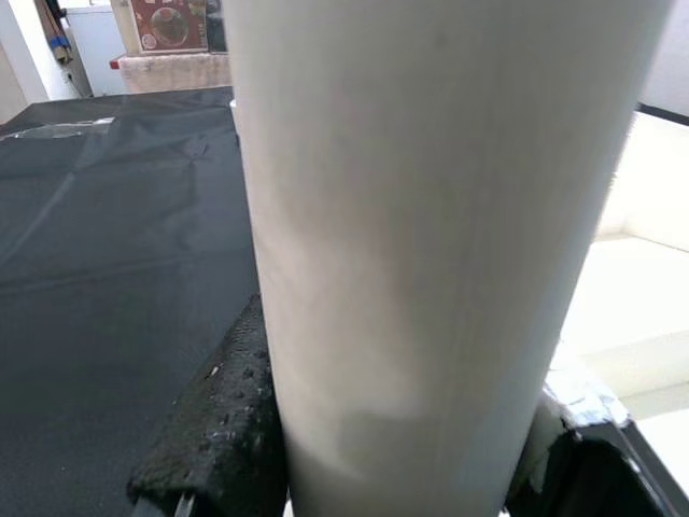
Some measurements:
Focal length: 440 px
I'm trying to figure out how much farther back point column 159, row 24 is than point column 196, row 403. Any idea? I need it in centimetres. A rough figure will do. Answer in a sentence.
The front-to-back separation from point column 196, row 403 back to point column 159, row 24 is 119 cm.

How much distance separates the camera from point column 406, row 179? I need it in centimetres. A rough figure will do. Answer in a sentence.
Looking through the camera, point column 406, row 179 is about 5 cm away.

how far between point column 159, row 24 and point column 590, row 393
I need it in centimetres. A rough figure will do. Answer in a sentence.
distance from point column 159, row 24 to point column 590, row 393 is roughly 148 cm

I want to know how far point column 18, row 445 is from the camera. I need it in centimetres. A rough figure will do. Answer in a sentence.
The camera sees point column 18, row 445 at a depth of 19 cm.

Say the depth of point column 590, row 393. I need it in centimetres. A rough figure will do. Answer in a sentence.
In camera coordinates, point column 590, row 393 has a depth of 6 cm.

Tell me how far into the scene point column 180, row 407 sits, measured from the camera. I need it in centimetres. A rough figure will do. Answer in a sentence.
As far as I can tell, point column 180, row 407 is 6 cm from the camera.

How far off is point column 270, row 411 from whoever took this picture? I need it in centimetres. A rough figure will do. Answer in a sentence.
Looking through the camera, point column 270, row 411 is about 6 cm away.

